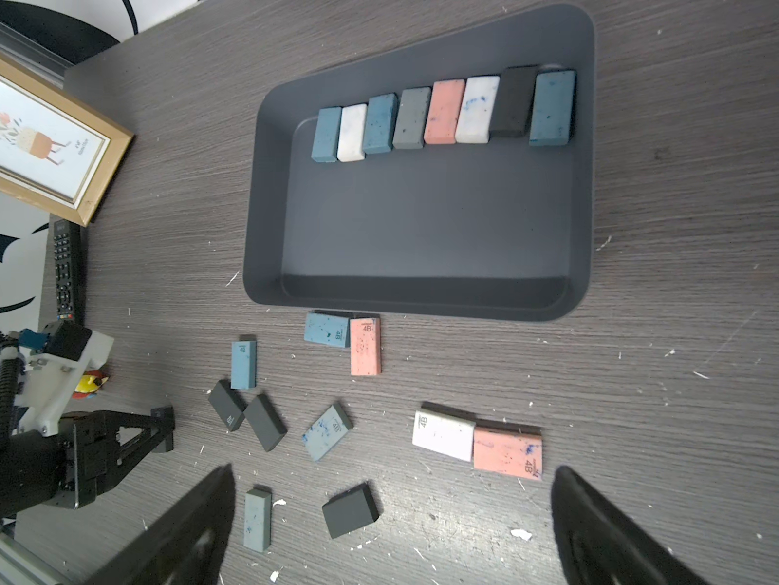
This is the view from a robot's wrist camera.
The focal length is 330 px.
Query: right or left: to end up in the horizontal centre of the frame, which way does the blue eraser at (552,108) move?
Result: Left
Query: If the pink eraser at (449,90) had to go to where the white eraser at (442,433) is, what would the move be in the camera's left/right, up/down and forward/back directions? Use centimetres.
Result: 0.7 centimetres to the left, 24.6 centimetres down, 1.4 centimetres back
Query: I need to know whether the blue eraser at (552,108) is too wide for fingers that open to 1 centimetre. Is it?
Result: Yep
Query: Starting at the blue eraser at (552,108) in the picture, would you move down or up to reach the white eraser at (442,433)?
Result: Down
